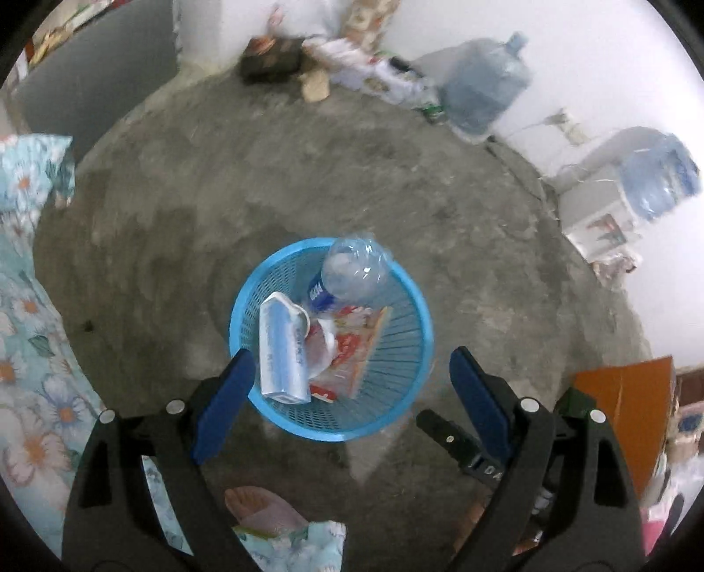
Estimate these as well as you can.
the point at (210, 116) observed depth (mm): 597
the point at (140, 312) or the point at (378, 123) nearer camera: point at (140, 312)
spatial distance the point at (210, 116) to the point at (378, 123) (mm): 512
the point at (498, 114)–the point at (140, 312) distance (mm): 1227
